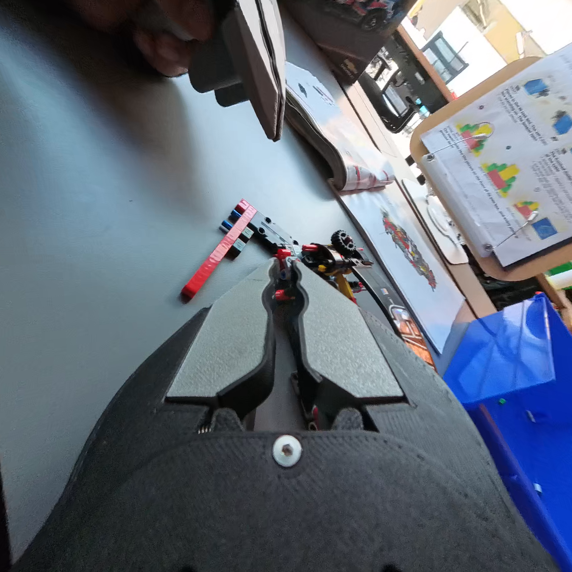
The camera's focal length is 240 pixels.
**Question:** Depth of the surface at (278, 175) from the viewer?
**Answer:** About 26.5 cm.

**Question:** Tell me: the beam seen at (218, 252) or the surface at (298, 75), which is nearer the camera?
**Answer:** The beam seen at (218, 252).

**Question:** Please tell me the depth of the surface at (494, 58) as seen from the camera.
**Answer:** About 437.6 cm.

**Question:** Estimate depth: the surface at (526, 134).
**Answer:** About 40.5 cm.

